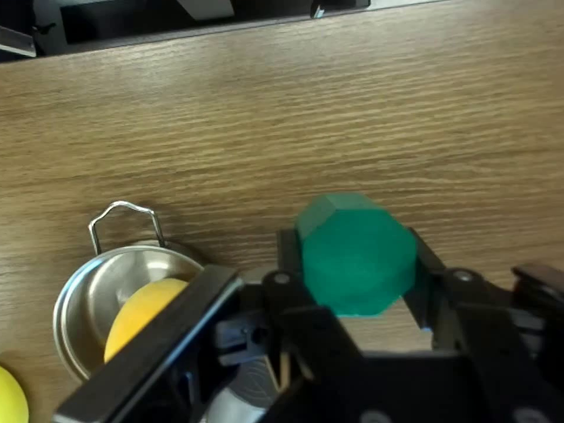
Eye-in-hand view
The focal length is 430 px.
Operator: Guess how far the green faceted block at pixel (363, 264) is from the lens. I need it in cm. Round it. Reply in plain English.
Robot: The depth is 15 centimeters.
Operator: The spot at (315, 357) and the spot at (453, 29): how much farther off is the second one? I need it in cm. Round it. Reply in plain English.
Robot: Something like 15 centimeters.
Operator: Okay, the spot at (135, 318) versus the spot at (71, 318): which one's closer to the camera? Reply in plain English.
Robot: the spot at (135, 318)
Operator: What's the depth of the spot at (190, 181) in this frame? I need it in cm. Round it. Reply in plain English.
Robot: I'd estimate 25 centimeters.
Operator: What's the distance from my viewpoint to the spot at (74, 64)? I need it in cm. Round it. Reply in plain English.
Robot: The depth is 24 centimeters.
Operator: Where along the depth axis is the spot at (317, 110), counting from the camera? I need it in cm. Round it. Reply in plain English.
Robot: Looks like 24 centimeters.
